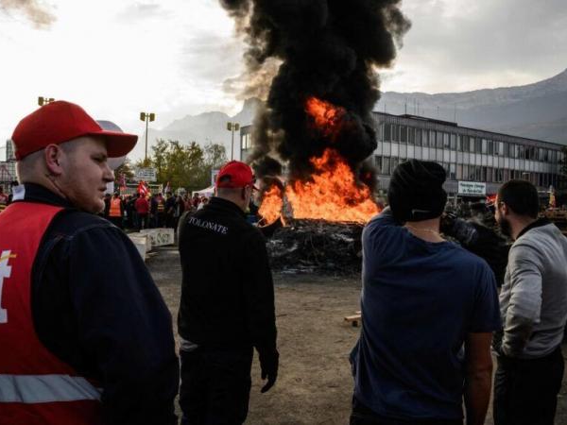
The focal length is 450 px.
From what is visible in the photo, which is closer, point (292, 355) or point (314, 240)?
point (292, 355)

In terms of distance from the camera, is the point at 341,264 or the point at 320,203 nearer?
the point at 341,264

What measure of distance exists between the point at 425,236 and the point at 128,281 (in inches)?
52.2

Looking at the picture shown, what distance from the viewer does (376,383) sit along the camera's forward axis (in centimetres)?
207

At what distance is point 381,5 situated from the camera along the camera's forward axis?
21.3 m

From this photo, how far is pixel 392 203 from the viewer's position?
2.15 meters

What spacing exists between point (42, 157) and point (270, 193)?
57.2ft

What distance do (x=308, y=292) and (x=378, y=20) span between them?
1595 cm

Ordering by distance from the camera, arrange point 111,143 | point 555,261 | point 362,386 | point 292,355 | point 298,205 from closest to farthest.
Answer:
point 111,143, point 362,386, point 555,261, point 292,355, point 298,205

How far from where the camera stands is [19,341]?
1356 millimetres

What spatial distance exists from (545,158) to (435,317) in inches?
2911

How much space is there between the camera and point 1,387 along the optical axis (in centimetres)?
137

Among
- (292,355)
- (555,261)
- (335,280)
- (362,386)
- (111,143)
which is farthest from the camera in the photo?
(335,280)

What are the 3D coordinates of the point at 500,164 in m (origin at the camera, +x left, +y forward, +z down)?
(-28.96, 60.00, -6.37)

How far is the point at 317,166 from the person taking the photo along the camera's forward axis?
20033mm

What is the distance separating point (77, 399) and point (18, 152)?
892 millimetres

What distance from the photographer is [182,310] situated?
325 centimetres

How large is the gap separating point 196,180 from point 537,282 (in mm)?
57136

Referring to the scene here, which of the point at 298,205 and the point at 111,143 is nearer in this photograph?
the point at 111,143

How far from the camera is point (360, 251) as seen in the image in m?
13.8

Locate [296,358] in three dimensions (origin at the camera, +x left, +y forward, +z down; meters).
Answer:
(-0.17, 5.91, 1.93)

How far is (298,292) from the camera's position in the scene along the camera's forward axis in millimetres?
10574

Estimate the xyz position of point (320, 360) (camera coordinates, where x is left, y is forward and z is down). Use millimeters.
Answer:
(-488, 5853, 1935)
